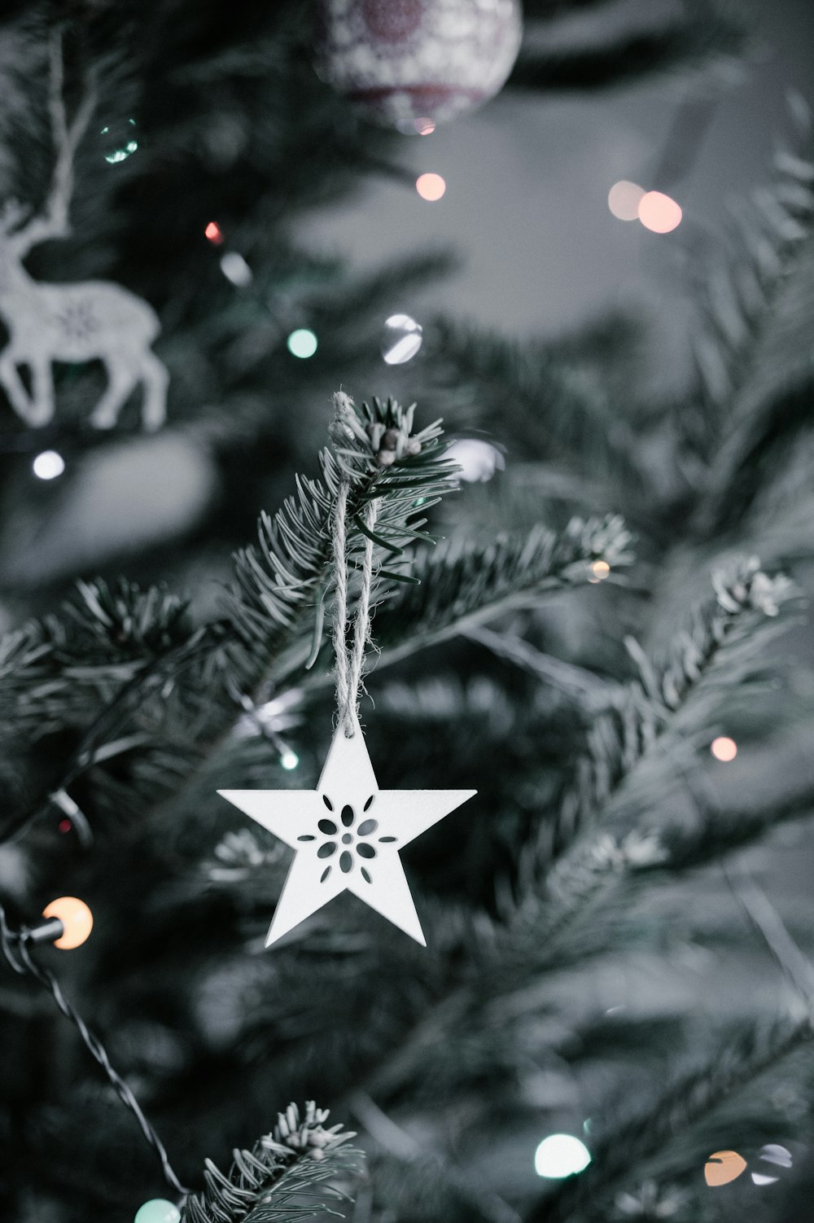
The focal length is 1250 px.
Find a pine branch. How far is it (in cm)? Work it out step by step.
Position in the image: (664, 699)
Edges: (522, 872), (767, 576)
Size in pixels = sqrt((767 - 522)^2 + (872 - 576)^2) = 384 px
Real size: about 10.6 cm
Distance from the camera = focal length * real size / size in pixels = 1250 * 10.6 / 384 = 34.5 cm
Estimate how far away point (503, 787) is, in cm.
44.6
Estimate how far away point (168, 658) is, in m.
0.32
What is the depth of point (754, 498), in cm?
43.6
